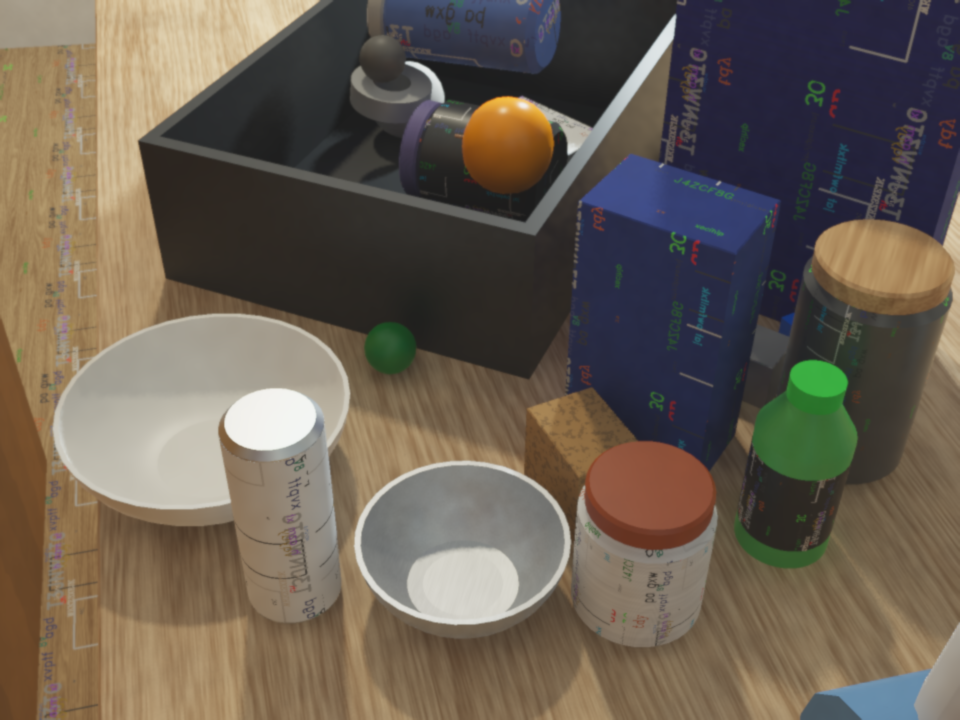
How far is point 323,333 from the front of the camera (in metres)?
0.863

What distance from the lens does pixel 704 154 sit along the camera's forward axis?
834 millimetres

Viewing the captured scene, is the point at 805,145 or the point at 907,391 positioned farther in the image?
the point at 805,145

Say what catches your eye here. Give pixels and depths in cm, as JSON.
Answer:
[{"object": "can", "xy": [282, 503], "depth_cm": 59.8}, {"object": "jar", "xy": [874, 329], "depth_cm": 66.3}]

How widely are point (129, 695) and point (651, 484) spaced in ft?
0.972

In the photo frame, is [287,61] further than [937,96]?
Yes

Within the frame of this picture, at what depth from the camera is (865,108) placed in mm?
748

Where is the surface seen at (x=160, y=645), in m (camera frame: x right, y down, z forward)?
(-0.175, 0.157, 0.652)

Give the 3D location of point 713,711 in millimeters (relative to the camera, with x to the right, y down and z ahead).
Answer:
(122, 184, 621)

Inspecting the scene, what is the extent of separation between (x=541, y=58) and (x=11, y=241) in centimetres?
183.1

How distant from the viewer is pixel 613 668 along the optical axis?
642 mm

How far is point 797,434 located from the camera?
641mm

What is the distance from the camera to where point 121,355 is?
77.5 cm

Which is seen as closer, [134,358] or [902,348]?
[902,348]

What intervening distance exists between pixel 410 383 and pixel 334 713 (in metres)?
0.264

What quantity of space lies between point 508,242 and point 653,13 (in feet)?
1.278

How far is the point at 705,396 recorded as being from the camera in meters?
0.692

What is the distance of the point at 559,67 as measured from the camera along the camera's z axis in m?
1.113
